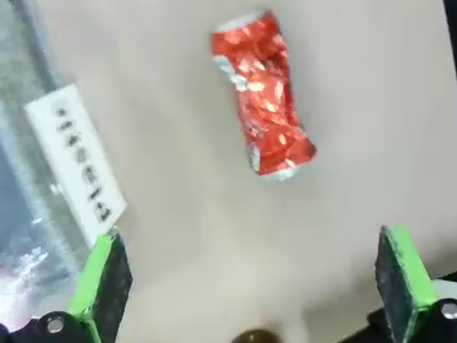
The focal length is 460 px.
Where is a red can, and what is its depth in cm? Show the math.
Position in the image: (264, 93)
Edge pixels: (238, 19), (293, 173)
Size in the image = sqrt((293 - 238)^2 + (173 - 19)^2) = 164 px
True size: about 11.9 cm
Depth = focal length * true size / size in the image = 460 * 11.9 / 164 = 33.4 cm
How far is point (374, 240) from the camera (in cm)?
42.6
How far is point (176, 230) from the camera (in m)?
0.39
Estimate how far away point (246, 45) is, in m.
0.33
